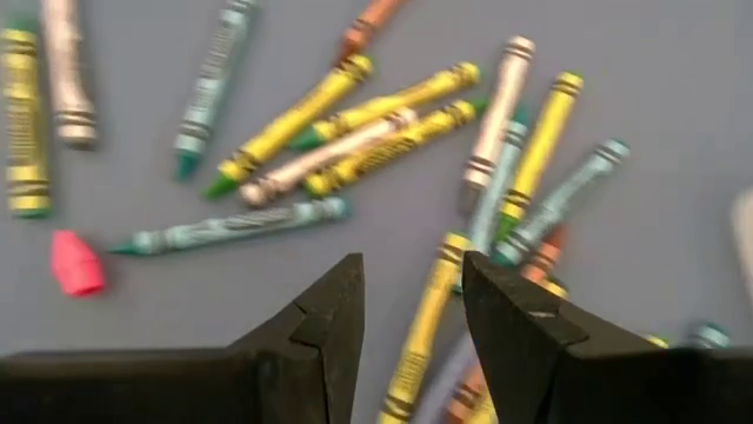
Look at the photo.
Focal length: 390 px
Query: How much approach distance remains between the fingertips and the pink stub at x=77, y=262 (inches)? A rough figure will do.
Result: 1 inch.
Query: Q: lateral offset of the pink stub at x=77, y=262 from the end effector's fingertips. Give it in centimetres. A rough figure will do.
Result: Left by 12 centimetres.
